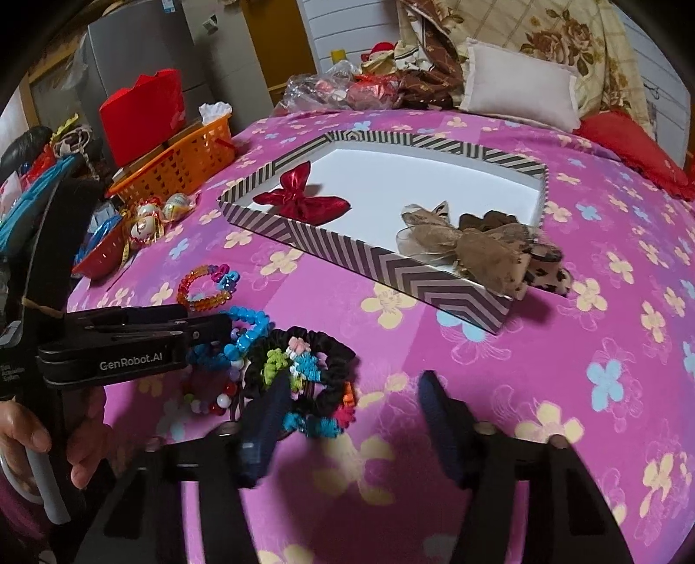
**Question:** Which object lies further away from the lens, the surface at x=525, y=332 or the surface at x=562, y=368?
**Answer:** surface at x=525, y=332

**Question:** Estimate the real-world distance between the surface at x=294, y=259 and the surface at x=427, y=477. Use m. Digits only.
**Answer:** 0.197

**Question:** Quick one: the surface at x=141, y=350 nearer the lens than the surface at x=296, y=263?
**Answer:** yes

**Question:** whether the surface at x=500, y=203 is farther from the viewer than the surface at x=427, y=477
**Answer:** yes

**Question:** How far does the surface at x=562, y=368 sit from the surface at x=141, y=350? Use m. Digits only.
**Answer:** 0.232

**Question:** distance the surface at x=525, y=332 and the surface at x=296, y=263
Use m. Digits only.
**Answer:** 0.189

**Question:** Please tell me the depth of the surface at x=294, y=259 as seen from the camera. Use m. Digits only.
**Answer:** 0.233

